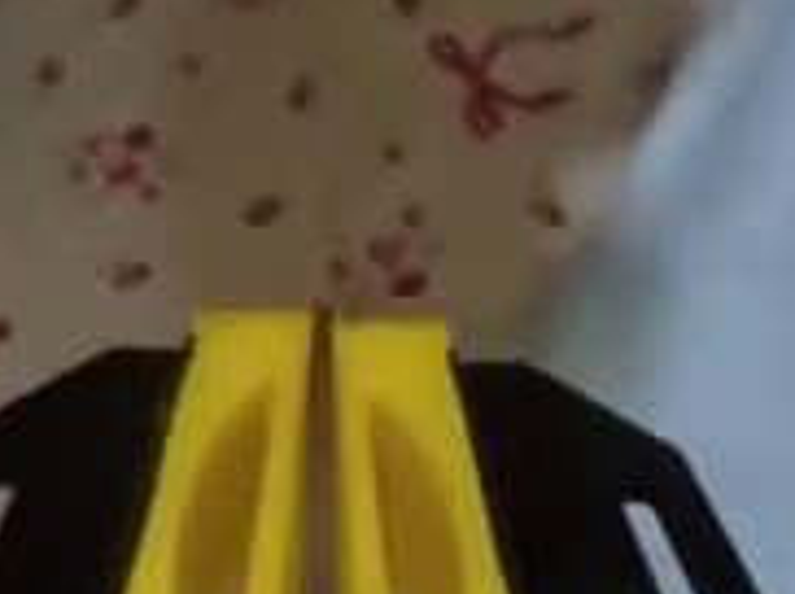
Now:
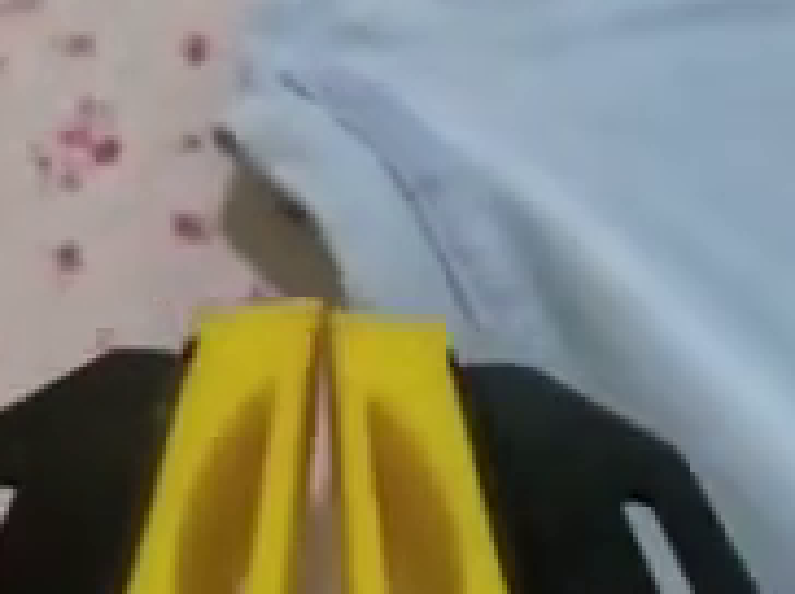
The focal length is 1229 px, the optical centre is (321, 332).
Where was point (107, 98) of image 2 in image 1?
out of view
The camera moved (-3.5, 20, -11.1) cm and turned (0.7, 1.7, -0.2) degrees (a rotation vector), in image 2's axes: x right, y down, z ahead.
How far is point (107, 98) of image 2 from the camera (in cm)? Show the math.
In image 1: out of view, so can't triangulate
Depth by eye ≈ 25.1 cm
